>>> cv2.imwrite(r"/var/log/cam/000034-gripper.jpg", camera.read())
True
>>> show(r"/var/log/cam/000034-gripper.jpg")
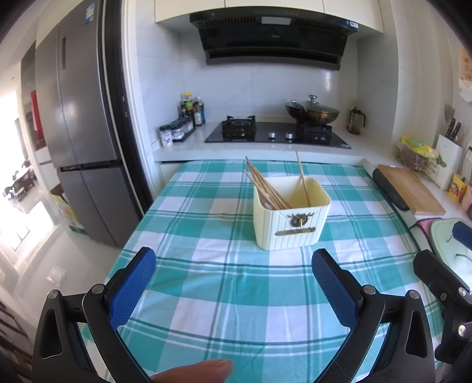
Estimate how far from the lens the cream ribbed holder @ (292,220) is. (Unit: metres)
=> roughly 0.368 meters
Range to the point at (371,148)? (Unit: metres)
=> roughly 0.836 meters
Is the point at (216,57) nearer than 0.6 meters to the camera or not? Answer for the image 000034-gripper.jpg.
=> no
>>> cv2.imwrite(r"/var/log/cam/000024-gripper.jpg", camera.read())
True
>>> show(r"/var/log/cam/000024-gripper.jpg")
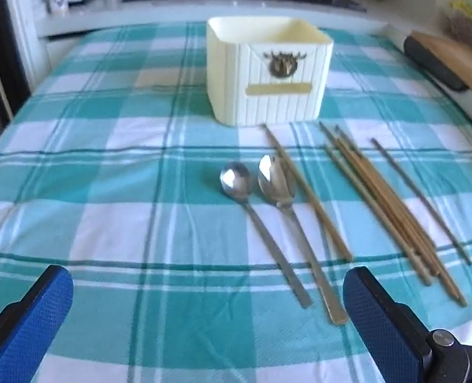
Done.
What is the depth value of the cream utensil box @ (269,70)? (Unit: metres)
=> roughly 0.389 meters
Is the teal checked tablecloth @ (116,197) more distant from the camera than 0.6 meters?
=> no
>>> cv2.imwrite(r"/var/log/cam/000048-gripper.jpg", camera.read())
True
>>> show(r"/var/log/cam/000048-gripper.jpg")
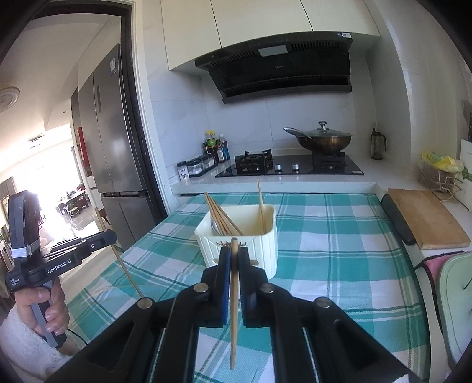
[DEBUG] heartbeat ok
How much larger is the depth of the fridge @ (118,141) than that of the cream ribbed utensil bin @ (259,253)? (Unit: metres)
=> roughly 0.624 meters
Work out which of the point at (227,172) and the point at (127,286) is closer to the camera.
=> the point at (127,286)
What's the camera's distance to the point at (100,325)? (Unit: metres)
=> roughly 0.267 meters
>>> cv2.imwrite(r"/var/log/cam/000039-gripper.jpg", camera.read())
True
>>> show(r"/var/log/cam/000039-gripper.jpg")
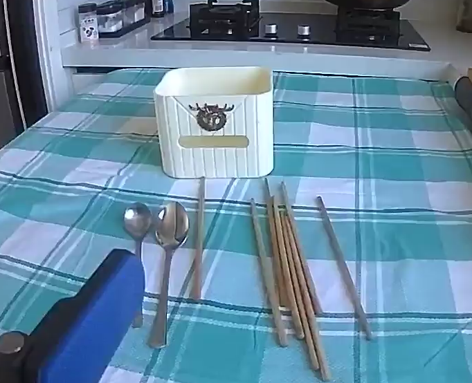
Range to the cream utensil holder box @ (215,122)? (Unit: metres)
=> roughly 0.560 meters
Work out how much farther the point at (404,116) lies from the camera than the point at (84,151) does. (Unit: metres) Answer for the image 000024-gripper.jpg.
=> roughly 0.112 meters
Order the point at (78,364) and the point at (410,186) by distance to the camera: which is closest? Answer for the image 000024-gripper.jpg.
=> the point at (78,364)
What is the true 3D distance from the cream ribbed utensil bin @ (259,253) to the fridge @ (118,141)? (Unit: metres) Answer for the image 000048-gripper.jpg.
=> roughly 1.133 meters
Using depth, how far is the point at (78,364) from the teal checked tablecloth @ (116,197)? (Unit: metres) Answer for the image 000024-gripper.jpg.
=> roughly 0.188 meters
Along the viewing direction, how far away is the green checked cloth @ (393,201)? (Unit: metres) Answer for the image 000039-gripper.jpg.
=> roughly 0.533 meters
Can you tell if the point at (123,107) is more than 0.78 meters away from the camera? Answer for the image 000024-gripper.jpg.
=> no
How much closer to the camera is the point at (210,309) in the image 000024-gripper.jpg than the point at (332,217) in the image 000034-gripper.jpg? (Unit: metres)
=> 0.241 meters
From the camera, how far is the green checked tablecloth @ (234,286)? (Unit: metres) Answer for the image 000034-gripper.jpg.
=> roughly 0.347 meters
